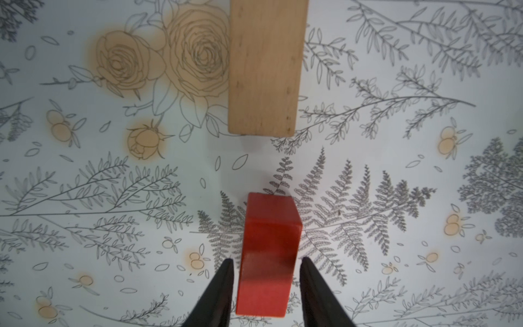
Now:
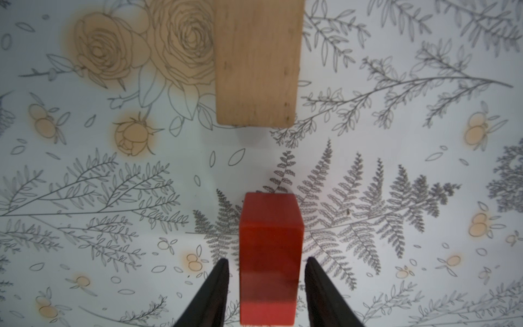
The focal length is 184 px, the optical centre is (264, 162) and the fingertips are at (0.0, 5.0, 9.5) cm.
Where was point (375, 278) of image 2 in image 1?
[363, 274]
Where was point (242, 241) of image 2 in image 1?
[244, 239]
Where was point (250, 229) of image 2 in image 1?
[252, 227]
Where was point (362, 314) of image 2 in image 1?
[351, 309]
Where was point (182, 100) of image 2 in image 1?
[192, 109]
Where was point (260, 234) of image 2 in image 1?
[260, 233]
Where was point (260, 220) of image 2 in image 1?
[262, 219]
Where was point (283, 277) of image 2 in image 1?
[279, 272]
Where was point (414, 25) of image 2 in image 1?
[394, 52]
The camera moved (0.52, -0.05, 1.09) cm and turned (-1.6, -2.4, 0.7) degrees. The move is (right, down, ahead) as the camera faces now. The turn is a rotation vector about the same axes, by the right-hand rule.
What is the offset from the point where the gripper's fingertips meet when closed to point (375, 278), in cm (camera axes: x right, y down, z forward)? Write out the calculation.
Same point in image 1: (363, 274)
Lens distortion: small
Without the rotation = (363, 274) rotated by (1.6, 2.4, -0.7) degrees = (373, 268)
Shift in y = 268 - 278 = -10 px
Pixels from centre = 268 - 162 = 106 px
Depth = (focal length · move down - pixels from centre · move ahead) / shift = (184 · (-0.05) - 106 · 1.09) / (-10) = (-9.2 - 115.54) / (-10) = -124.74 / (-10) = 12.5 cm
Right of the camera ≈ 7.5 cm
Down from the camera ≈ 7.4 cm
Offset = (right, down, depth) - fingertips = (7.5, 7.4, 12.5) - (0.0, 5.0, 9.5) = (7.5, 2.4, 3.0) cm
Between the fingers? no
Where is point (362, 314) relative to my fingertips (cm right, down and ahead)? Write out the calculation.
Same point in image 1: (351, 309)
Lens distortion: small, but non-square pixels can throw off triangulation
Depth ≈ 13.6 cm
Right of the camera ≈ 7.2 cm
Down from the camera ≈ 10.6 cm
Offset = (right, down, depth) - fingertips = (7.2, 10.6, 13.6) - (0.0, 5.0, 9.5) = (7.2, 5.6, 4.1) cm
Between the fingers? no
